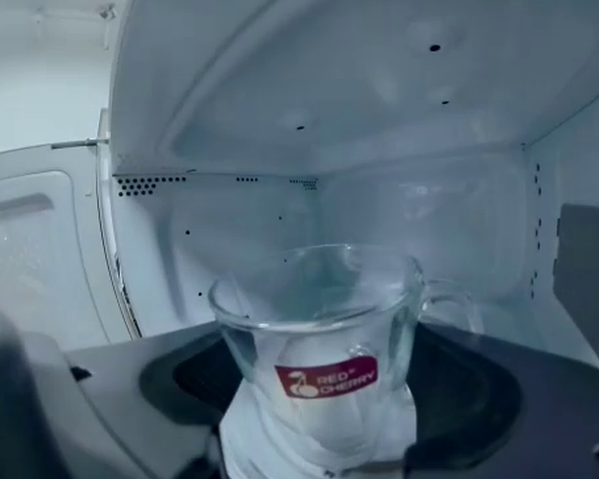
Q1. please estimate depth for the spot at (464,265)
[1] 96 mm
[2] 25 mm
[3] 186 mm
[4] 49 mm
A1. 3

Q2. how much further back is the spot at (319,242) compared to the spot at (464,153)
[1] 351 mm
[2] 170 mm
A2. 2

Q3. Using depth, how far is the spot at (275,155) from the spot at (319,242)?
[1] 173 mm
[2] 61 mm
[3] 103 mm
A3. 1

